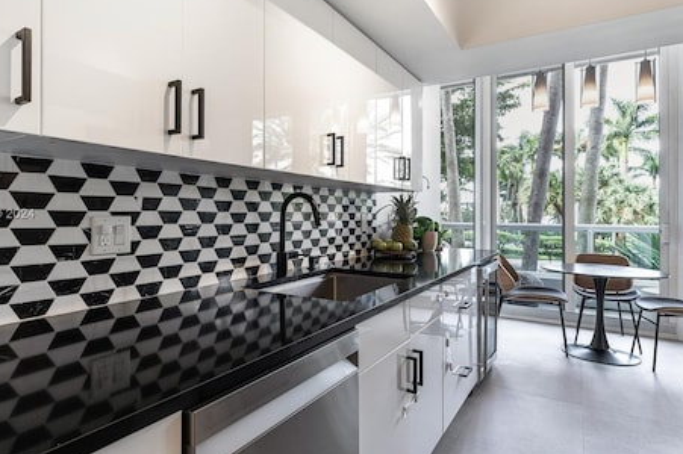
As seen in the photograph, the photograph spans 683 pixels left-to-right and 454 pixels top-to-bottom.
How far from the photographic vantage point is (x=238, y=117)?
130 centimetres

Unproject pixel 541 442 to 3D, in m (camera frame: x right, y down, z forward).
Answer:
(1.03, 1.11, 2.21)

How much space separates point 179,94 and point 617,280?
4134 mm

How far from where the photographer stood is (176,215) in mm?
1483

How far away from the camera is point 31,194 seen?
107cm

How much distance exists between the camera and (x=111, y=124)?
937mm

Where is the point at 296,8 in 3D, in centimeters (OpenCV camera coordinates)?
(-19, -90, 165)

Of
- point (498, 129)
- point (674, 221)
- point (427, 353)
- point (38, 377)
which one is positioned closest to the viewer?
point (38, 377)

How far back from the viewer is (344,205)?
2.62 meters

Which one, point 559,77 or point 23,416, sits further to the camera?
point 559,77

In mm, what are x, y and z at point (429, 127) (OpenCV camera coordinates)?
(926, -1067, 4421)

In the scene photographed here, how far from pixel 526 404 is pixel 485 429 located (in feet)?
1.51

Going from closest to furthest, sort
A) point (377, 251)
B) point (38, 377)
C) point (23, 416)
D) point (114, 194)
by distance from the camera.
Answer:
point (23, 416) < point (38, 377) < point (114, 194) < point (377, 251)

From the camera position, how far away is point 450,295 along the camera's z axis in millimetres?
2098

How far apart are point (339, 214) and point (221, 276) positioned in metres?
1.05

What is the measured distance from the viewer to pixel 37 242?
1.08m

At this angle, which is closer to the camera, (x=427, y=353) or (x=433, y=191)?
(x=427, y=353)

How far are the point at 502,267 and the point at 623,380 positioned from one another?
1.26 meters

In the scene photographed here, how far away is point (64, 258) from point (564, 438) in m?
2.48

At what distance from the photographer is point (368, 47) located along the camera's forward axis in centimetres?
234

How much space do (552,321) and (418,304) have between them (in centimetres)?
345

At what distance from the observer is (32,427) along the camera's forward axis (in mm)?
552

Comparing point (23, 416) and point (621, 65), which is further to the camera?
point (621, 65)
